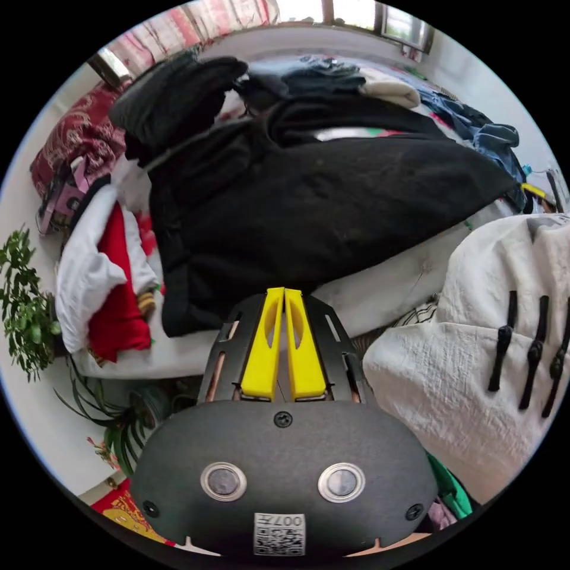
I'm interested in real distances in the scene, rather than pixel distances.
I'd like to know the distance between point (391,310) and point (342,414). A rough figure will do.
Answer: 281 mm
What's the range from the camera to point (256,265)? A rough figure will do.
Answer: 247 mm
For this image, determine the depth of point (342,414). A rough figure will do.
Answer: 47 mm
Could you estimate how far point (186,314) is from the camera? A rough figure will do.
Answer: 223 mm
